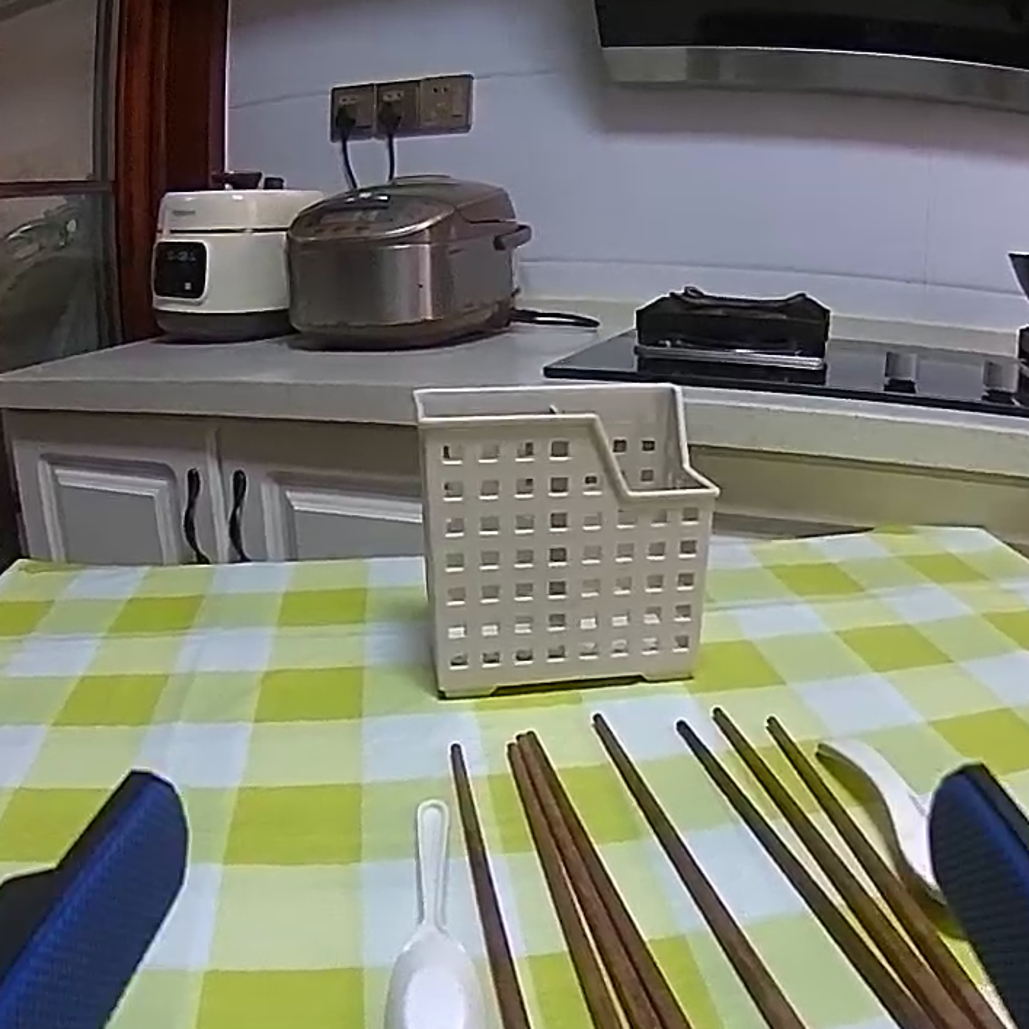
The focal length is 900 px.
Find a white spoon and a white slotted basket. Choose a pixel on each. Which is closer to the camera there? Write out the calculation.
White spoon: at (435, 1004), depth ~ 24.3 cm
White slotted basket: at (563, 561), depth ~ 44.8 cm
Compare the depths: 24.3 < 44.8
Answer: white spoon
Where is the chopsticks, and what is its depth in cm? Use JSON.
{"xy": [636, 968], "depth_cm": 27.9}
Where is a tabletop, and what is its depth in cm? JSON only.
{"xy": [98, 735], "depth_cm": 40.7}
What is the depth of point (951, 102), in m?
1.111
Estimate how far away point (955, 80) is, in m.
1.025
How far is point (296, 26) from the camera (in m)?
1.360
